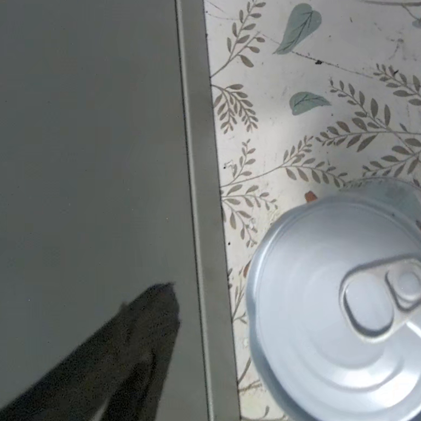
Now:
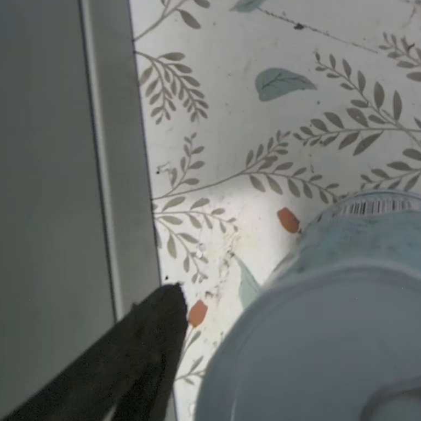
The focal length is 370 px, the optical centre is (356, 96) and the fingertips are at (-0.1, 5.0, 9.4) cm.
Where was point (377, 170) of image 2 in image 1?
[374, 162]
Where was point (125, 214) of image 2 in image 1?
[204, 198]
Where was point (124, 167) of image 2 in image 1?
[203, 165]
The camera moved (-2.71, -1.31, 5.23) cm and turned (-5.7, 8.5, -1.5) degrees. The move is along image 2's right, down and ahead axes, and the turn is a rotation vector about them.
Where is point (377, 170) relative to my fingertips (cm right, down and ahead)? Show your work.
In image 1: (374, 162)
Lens distortion: small
With the camera's turn undone = (374, 162) rotated by (5.7, -8.5, 1.5) degrees = (318, 124)
Parallax in x = 318 - 377 = -59 px
Pixels from centre = 318 - 356 = -38 px
Depth = (focal length * move right - pixels from centre * move ahead) / parallax = (370 * (-2.71) - (-38) * 5.23) / (-59) = (-1002.7 - (-198.74)) / (-59) = -803.96 / (-59) = 13.6 cm
Right of the camera ~ 0.8 cm
Down from the camera ~ 2.5 cm
Offset = (right, down, depth) - fingertips = (0.8, 2.5, 13.6) - (-0.1, 5.0, 9.4) = (0.9, -2.5, 4.2) cm
Would closing now pinch that exact spot? no
